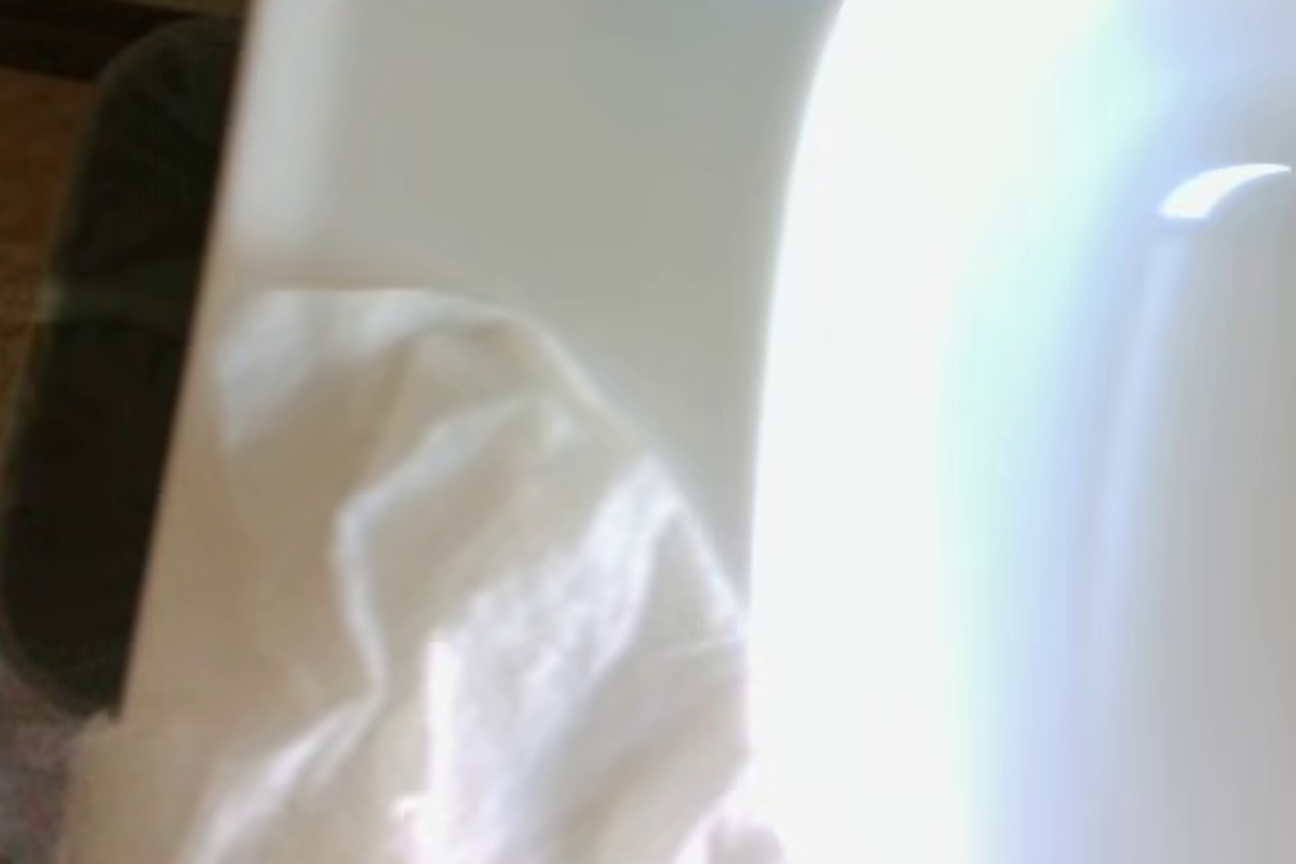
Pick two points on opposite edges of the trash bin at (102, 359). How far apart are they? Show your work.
Actual span ≈ 34.3 cm
Edge pixels: (40, 689), (166, 24)
Apparent span = √((166 − 40)² + (689 − 24)²) = 677 px
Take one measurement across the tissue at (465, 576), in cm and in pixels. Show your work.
Actual span ≈ 10.8 cm
Edge pixels: (149, 576), (719, 576)
Apparent span = 719 − 149 = 570 px
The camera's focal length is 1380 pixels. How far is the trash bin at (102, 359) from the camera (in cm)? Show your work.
Distance = focal length × actual span ÷ apparent span = 1380 × 34.3 ÷ 677 = 69.9 cm
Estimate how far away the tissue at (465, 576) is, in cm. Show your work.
Distance = focal length × actual span ÷ apparent span = 1380 × 10.8 ÷ 570 = 26.1 cm
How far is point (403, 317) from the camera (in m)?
0.27
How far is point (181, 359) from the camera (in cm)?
83.2
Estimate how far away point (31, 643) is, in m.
0.70
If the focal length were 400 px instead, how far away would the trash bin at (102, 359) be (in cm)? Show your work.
Distance = focal length × actual span ÷ apparent span = 400 × 34.3 ÷ 677 = 20.3 cm
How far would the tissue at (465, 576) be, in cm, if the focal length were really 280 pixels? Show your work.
Distance = focal length × actual span ÷ apparent span = 280 × 10.8 ÷ 570 = 5.3 cm
